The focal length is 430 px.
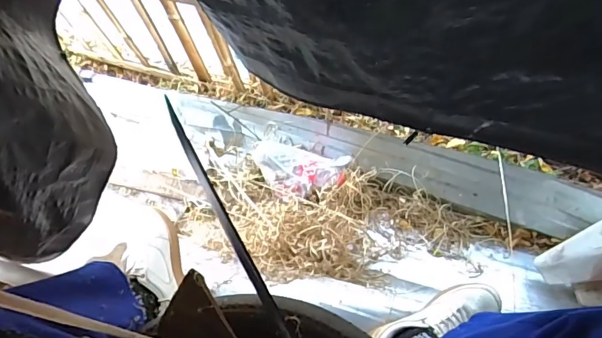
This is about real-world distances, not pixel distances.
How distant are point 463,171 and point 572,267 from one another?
0.294 m

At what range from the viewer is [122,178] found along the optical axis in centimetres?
111.5

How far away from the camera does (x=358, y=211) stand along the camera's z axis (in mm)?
1031

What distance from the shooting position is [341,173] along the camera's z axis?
1038mm

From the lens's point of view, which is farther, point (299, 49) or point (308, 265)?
point (308, 265)

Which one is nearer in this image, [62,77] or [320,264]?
[62,77]

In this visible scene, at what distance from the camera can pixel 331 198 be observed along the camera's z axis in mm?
1015

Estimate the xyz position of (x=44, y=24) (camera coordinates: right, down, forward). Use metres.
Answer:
(-0.444, -0.250, 0.738)

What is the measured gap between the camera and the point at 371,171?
3.434 ft

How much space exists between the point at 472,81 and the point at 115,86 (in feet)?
3.331

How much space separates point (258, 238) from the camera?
962 millimetres

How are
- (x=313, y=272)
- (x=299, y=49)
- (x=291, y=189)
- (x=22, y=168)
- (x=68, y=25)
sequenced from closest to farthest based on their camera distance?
(x=299, y=49), (x=22, y=168), (x=313, y=272), (x=291, y=189), (x=68, y=25)

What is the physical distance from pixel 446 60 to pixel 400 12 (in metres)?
0.087

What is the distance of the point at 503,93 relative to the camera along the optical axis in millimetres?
521

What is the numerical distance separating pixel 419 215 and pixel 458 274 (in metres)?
0.158

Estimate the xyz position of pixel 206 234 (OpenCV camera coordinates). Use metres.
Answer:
(-0.232, 0.160, 1.047)

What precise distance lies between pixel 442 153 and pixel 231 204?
518 mm

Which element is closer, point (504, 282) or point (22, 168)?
point (22, 168)

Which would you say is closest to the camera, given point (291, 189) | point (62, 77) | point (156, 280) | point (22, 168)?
point (22, 168)

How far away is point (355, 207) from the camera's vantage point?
1031 mm

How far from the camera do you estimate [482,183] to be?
1.012 m

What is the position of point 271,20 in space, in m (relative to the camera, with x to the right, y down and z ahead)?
(-0.034, -0.174, 0.498)

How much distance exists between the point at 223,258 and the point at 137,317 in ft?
0.928
